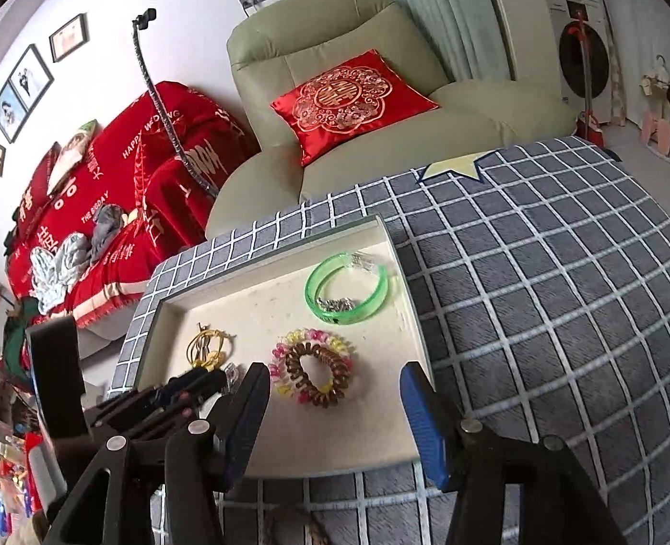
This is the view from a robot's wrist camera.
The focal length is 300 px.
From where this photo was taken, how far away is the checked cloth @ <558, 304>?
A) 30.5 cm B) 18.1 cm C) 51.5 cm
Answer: B
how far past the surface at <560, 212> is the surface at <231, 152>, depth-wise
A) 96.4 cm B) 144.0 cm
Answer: A
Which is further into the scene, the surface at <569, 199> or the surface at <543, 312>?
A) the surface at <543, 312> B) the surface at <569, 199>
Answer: B
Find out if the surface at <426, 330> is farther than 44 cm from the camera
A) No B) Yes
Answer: A
